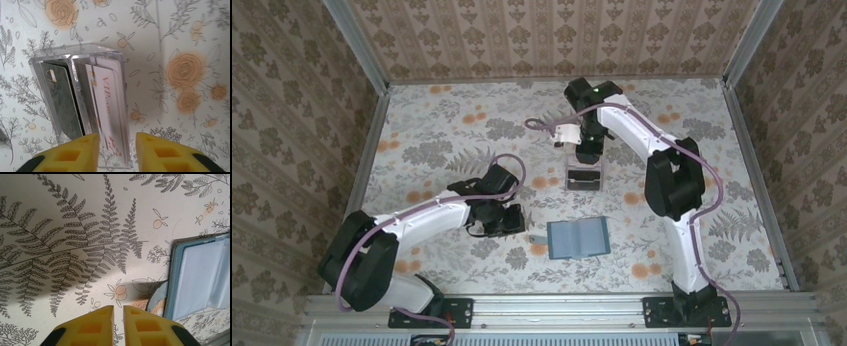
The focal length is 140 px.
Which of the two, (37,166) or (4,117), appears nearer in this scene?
(37,166)

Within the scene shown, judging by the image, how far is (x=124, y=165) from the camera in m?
0.12

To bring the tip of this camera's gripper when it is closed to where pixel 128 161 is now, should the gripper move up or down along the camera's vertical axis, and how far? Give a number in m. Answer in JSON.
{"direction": "down", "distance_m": 0.028}

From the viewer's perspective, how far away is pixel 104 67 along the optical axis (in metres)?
0.09

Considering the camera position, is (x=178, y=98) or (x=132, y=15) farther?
(x=178, y=98)

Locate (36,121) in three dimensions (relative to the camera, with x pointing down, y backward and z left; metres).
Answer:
(0.044, -0.171, 0.098)

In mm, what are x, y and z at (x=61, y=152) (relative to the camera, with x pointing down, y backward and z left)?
(33, -69, 27)

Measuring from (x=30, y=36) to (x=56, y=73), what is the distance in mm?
59

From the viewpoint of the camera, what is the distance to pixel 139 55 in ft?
0.49

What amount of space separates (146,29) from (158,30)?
0.01m

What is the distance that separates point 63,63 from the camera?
0.10 metres

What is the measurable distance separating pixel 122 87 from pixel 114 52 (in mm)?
22

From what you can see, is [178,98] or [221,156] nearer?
[178,98]

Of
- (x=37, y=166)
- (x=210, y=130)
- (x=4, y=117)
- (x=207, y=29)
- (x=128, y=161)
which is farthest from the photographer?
(x=210, y=130)

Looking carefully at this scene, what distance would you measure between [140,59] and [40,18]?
0.343 feet

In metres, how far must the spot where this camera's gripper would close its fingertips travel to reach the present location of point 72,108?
0.05

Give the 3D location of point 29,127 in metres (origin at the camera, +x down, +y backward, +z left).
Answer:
(0.053, -0.174, 0.109)

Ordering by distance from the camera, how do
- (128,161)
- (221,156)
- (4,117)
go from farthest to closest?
(221,156) > (4,117) > (128,161)

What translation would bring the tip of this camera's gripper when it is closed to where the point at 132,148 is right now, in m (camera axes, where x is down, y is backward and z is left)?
(0.053, -0.104, -0.022)

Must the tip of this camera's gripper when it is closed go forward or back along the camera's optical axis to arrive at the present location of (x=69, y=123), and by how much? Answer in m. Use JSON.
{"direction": "forward", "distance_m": 0.034}

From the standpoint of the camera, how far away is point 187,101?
17.3cm

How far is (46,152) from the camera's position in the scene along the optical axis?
0.218 feet

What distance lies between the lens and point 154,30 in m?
0.14

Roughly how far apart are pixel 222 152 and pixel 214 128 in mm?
52

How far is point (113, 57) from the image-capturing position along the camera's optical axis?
8.5 cm

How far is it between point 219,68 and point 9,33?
0.23 metres

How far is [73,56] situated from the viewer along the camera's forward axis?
0.09 meters
